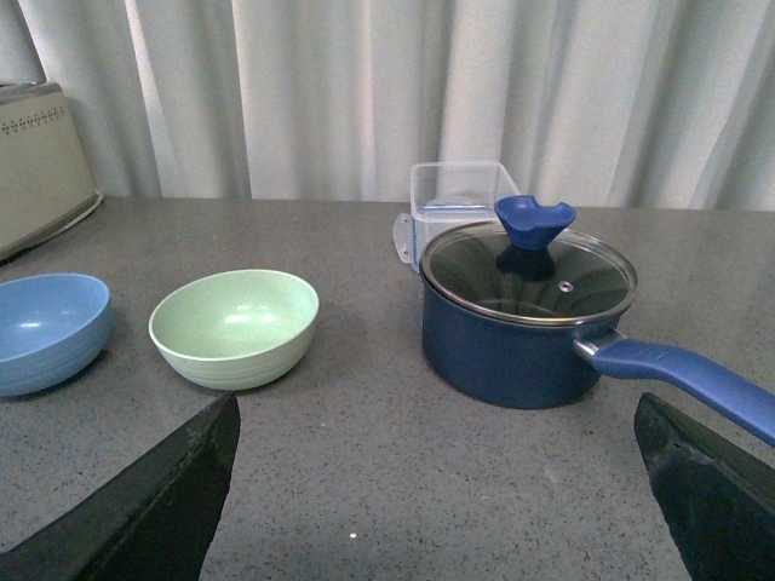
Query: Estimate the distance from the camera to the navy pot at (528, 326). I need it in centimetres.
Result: About 32.3 cm.
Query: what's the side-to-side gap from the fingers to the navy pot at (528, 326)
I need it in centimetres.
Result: 8.5 cm right.
